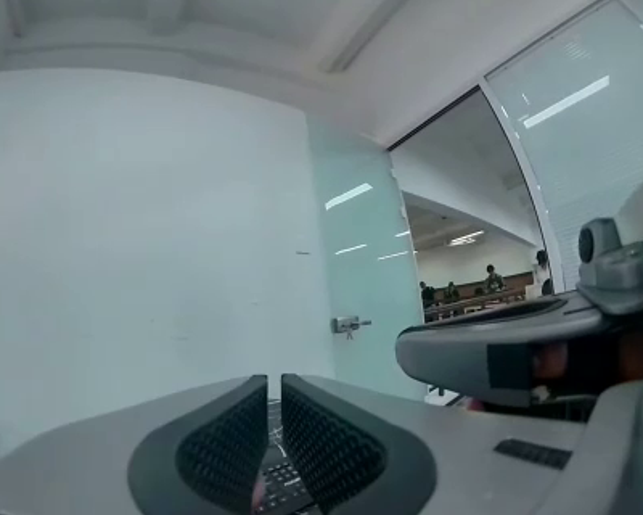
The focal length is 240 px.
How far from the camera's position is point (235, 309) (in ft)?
3.537

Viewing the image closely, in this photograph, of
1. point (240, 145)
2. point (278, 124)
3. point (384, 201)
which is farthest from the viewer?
point (384, 201)

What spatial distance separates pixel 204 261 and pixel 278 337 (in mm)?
525

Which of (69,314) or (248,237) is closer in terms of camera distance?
(69,314)

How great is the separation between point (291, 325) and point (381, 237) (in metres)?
0.931

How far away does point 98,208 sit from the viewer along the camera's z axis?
0.782 m

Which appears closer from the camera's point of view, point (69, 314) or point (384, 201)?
point (69, 314)

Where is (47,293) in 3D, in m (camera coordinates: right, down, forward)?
(-1.079, 0.147, 0.590)

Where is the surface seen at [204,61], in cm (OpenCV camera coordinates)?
(-81.9, -151.9, 141.9)

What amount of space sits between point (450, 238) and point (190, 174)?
576.4 centimetres

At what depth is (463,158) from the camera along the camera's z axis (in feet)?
11.706

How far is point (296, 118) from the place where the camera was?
160.5 centimetres

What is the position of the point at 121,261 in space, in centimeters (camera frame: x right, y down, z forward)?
(-84.0, 1.5, 81.2)

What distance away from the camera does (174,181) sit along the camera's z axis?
102.2 cm

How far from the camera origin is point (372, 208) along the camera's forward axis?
1772 mm

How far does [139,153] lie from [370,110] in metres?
2.059

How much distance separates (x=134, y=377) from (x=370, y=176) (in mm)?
1953

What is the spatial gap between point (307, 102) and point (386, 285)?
1.673 meters

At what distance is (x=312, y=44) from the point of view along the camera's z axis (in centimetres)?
203.3

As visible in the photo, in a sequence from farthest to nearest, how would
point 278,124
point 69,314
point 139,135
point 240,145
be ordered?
point 278,124 > point 240,145 > point 139,135 > point 69,314

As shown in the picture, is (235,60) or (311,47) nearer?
(235,60)

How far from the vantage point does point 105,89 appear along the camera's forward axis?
853 mm

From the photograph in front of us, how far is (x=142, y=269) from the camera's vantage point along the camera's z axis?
33.93 inches
